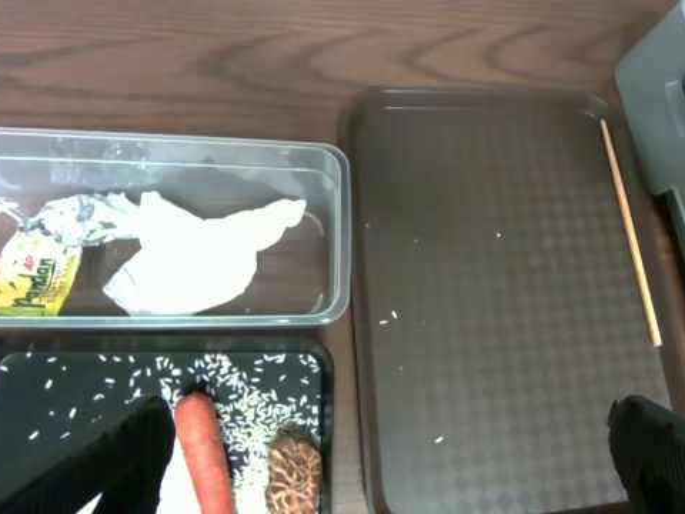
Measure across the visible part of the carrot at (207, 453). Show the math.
Real span ~ 2.6 cm
Edges: (186, 459), (223, 450)
Span in pixels = sqrt((223 - 186)**2 + (459 - 450)**2) = 38 px
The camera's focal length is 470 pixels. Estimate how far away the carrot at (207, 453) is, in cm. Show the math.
Distance from the camera = focal length * real span / span in pixels = 470 * 2.6 / 38 = 32.2 cm
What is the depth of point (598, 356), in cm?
42.4
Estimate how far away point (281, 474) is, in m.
0.342
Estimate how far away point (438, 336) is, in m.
0.409
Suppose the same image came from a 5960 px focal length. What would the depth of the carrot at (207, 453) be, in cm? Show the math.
Distance from the camera = focal length * real span / span in pixels = 5960 * 2.6 / 38 = 407.8 cm
